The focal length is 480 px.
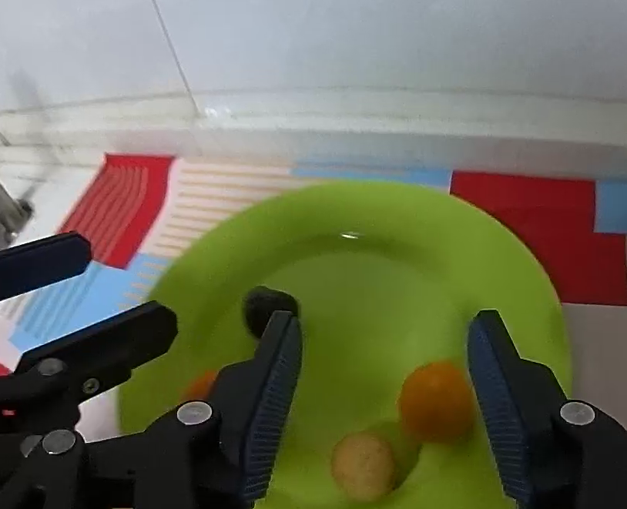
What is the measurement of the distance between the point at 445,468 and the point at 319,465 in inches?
2.12

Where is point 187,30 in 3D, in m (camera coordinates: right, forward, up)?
(-0.087, 0.277, 0.142)

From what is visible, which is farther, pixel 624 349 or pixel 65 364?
pixel 624 349

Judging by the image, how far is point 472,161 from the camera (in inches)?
10.26

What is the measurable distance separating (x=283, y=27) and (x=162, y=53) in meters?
0.10

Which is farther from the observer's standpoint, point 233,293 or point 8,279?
point 233,293

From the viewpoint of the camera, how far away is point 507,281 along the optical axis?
212 mm

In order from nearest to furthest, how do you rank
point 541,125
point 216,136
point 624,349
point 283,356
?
point 283,356, point 624,349, point 541,125, point 216,136

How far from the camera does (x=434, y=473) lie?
6.83 inches

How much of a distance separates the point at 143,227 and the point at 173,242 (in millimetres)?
34

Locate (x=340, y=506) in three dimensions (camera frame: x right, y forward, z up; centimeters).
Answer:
(0.7, 17.6, -10.4)

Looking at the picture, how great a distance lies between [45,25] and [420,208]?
332 millimetres

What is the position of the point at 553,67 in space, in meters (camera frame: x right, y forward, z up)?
(0.125, 0.212, 0.097)

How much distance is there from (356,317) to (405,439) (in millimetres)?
69

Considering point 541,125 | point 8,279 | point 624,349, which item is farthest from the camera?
point 541,125

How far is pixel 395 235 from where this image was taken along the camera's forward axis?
254 mm

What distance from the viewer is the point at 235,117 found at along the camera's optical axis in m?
0.32

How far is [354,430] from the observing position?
20.0cm

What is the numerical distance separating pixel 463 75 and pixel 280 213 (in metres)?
0.13

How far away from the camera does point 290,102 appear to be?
0.971 feet

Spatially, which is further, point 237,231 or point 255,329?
point 237,231

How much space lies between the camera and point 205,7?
259 mm

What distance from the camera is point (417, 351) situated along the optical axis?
215 mm
